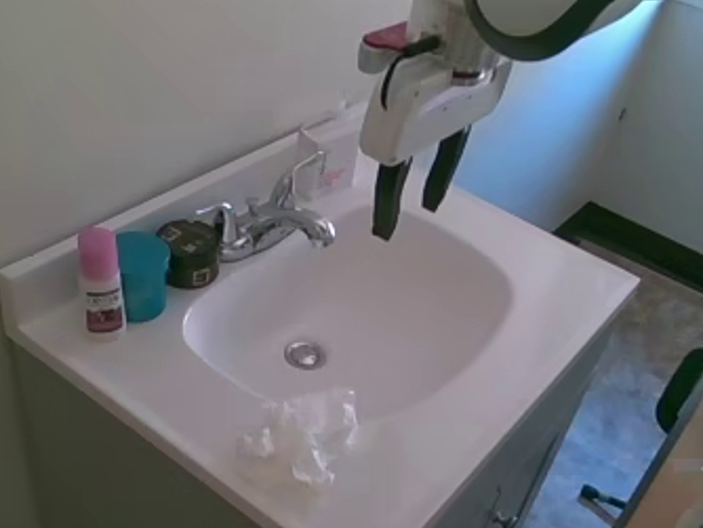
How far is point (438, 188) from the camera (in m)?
0.834
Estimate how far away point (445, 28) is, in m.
0.665
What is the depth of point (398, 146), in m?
0.685
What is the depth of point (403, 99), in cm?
65.8
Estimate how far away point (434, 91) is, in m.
0.688
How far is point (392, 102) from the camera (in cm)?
66.3
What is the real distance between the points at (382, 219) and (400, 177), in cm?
5.5
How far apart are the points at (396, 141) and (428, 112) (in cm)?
4.6
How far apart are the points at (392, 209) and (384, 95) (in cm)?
12.9
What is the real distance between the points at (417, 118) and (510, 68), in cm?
15.3
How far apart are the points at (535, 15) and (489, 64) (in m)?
0.153
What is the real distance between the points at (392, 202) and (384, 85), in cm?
12.9
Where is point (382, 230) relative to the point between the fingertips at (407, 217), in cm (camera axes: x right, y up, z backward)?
-2.7, -1.8, 3.6
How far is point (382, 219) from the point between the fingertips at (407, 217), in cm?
5.3
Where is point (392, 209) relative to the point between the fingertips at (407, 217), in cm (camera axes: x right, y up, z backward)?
-1.9, -0.3, 6.1
